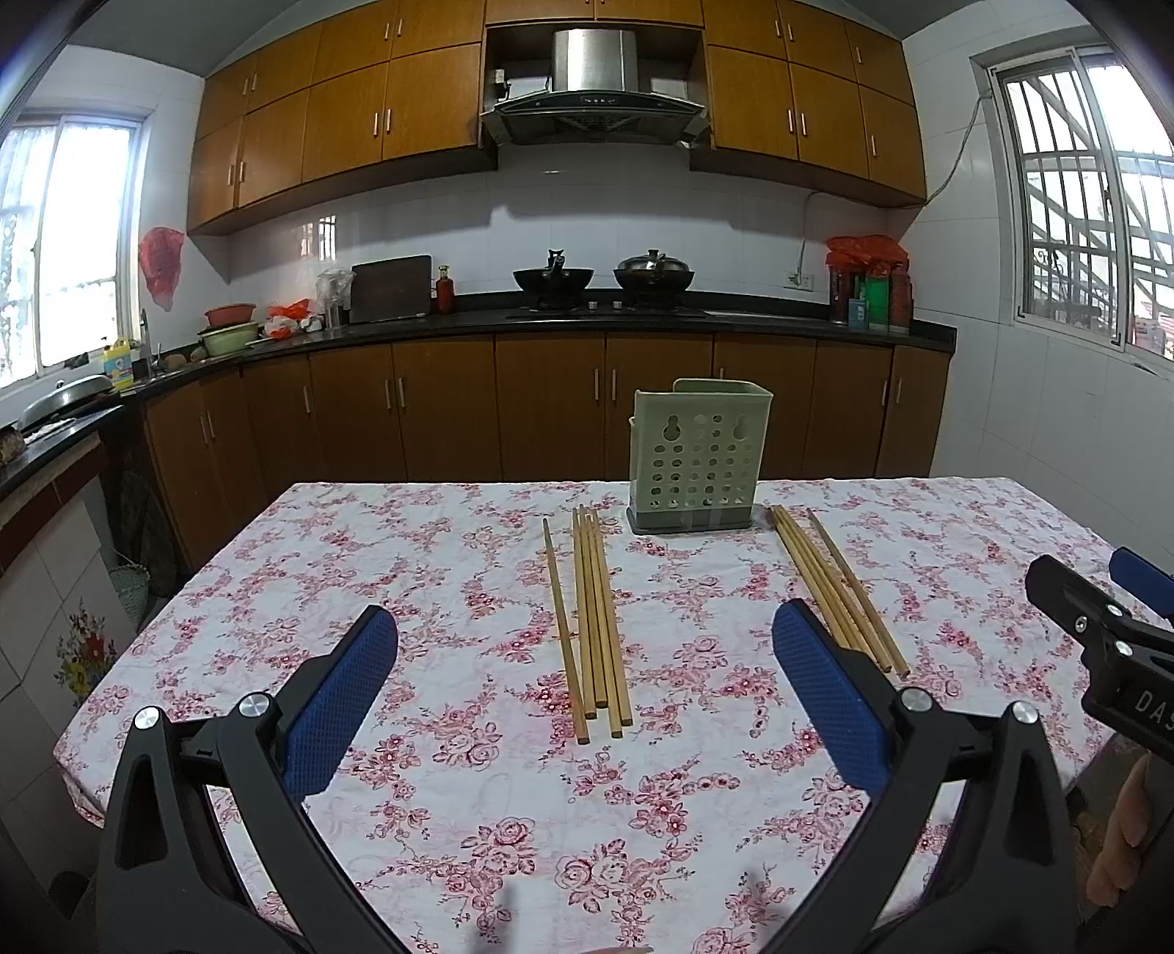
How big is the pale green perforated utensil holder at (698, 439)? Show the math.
Real span ≈ 15.7 cm
Edges: (699, 531), (701, 379)
Span in pixels = √((701 - 699)² + (531 - 379)²) = 152 px
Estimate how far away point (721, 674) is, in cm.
27.7
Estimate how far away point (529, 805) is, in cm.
19.1
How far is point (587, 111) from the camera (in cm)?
131.2
